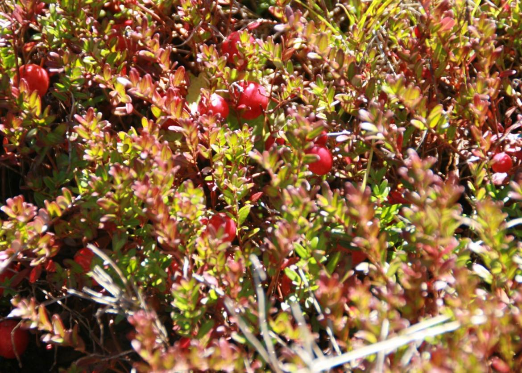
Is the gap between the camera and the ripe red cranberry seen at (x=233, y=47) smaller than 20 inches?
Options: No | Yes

Yes

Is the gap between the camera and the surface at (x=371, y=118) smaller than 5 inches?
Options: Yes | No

No

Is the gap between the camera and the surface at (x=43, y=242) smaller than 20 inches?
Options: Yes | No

Yes

